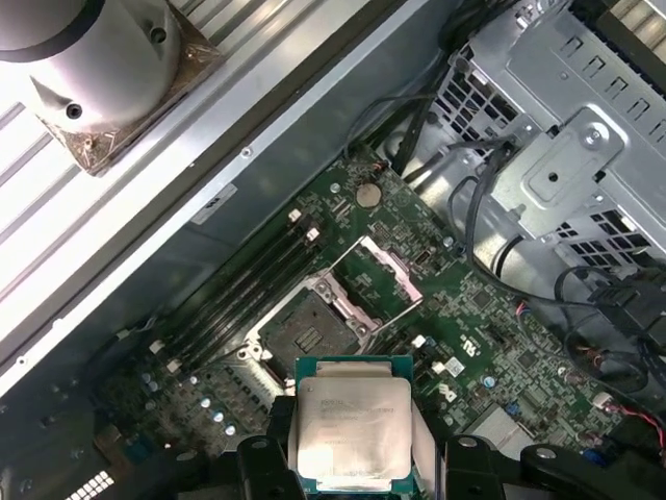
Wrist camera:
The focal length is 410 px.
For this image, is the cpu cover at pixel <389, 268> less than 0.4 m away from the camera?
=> yes
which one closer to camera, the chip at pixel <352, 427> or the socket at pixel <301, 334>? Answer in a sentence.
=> For the chip at pixel <352, 427> versus the socket at pixel <301, 334>, closer to the camera is the chip.
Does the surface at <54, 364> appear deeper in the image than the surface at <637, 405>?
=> no
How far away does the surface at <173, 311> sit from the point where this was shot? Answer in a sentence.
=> Relative to the camera, the surface at <173, 311> sits at a depth of 0.331 m.
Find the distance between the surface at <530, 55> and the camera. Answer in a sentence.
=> The camera sees the surface at <530, 55> at a depth of 0.258 m.
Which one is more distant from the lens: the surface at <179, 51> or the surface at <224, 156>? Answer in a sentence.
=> Of the surface at <179, 51> and the surface at <224, 156>, the more distant from the viewpoint is the surface at <179, 51>.
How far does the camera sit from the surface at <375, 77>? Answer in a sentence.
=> The surface at <375, 77> appears at a camera distance of 0.260 m.
